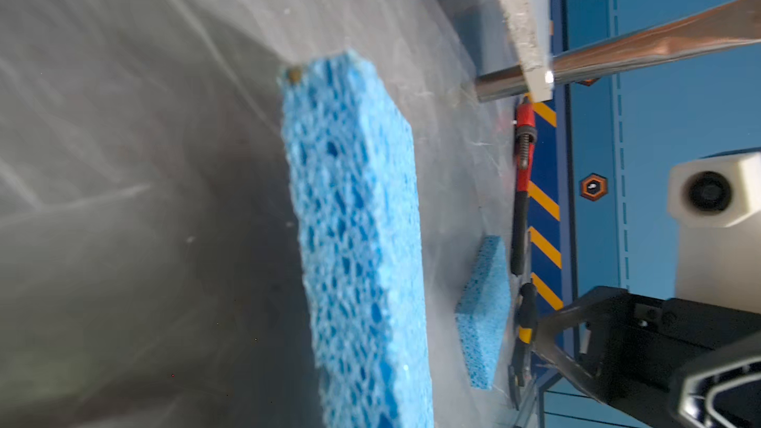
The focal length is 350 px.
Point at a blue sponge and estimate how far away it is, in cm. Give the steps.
Position in the image: (484, 305)
Endpoints: (469, 374), (498, 236)
Apparent span = √((498 − 469)² + (374 − 236)²) = 141 px
Actual span ≈ 12.6 cm
Depth = focal length × actual span ÷ apparent span = 350 × 12.6 ÷ 141 = 31.3 cm
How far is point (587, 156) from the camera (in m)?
0.626
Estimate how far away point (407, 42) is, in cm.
20.5
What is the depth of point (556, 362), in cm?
19.7
